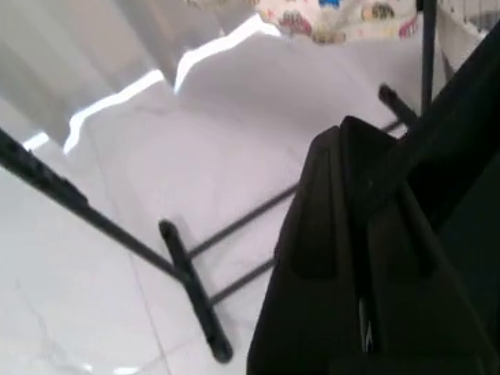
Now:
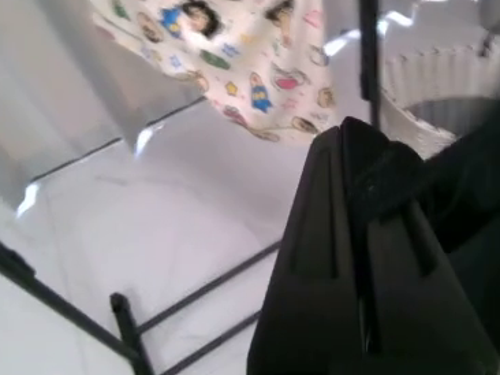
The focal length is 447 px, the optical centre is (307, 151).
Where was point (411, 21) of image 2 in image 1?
out of view
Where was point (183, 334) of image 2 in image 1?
[233, 259]
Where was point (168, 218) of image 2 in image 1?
[210, 147]
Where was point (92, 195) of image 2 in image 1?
[133, 126]
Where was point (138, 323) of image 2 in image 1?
[188, 249]
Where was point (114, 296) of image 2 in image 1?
[162, 223]
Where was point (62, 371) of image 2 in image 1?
[120, 293]
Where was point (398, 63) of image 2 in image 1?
out of view
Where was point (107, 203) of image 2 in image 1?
[149, 134]
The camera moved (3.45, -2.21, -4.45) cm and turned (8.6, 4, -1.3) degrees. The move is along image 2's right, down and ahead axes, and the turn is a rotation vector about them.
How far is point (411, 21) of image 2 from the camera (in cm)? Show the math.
In image 1: out of view, so can't triangulate
Depth ≈ 185.0 cm
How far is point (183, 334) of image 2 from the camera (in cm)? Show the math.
In image 1: (233, 259)
Lens distortion: small
Without the rotation = (233, 259) rotated by (-8.6, -4, 1.3) degrees = (192, 333)
Shift in x = 192 − 183 = 9 px, too small to triangulate
Depth ≈ 109.3 cm
